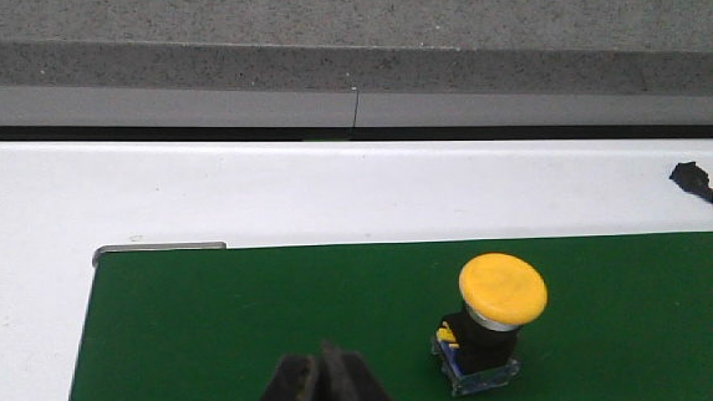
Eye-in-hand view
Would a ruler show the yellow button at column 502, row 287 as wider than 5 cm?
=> no
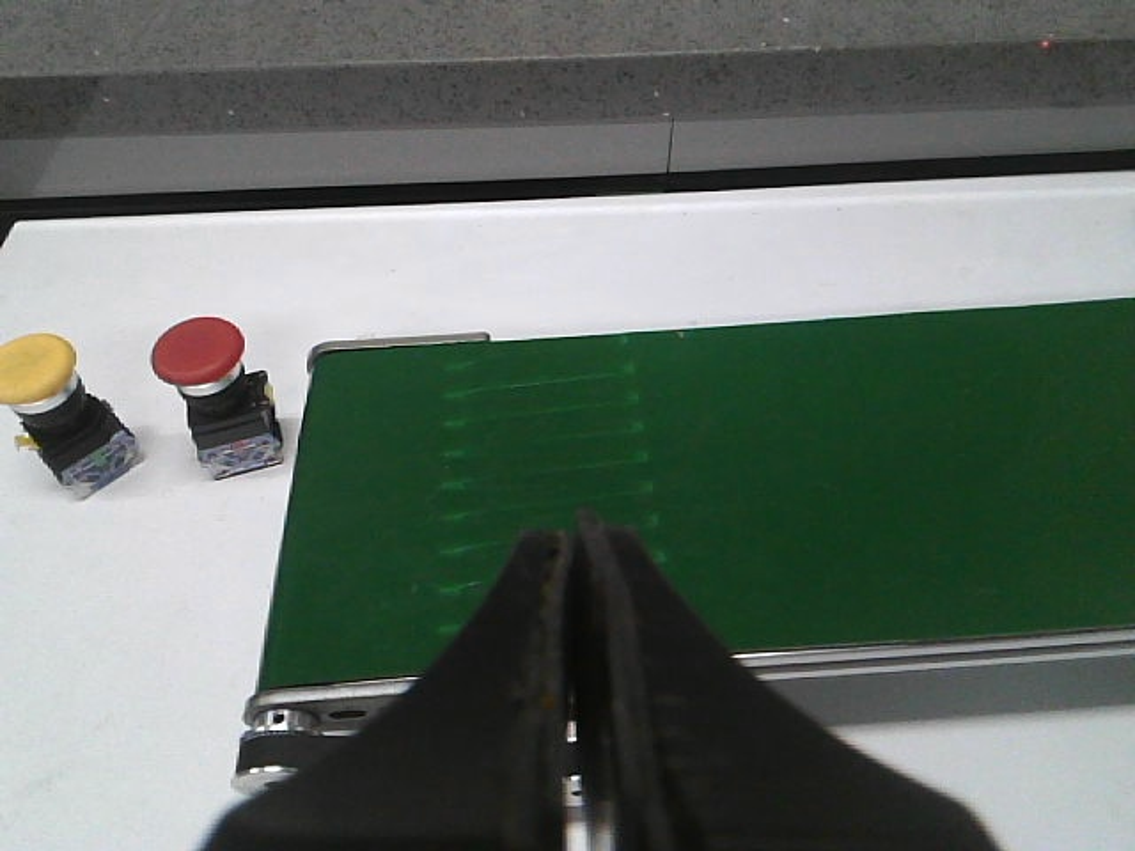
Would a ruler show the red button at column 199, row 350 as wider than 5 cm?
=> no
